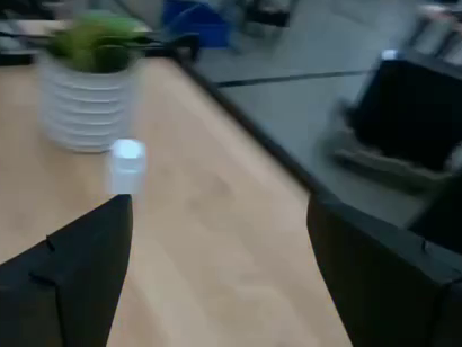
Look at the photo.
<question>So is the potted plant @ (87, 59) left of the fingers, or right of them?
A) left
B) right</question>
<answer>A</answer>
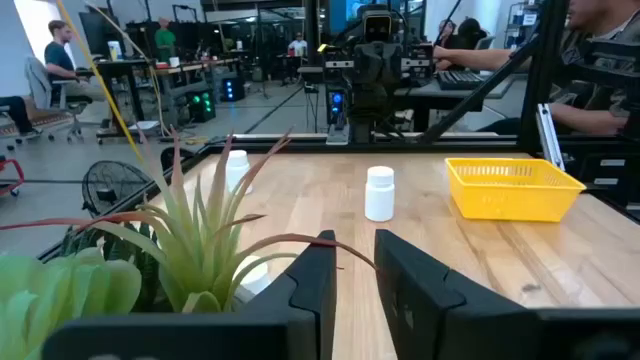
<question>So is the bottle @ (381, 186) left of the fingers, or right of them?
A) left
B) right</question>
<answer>B</answer>
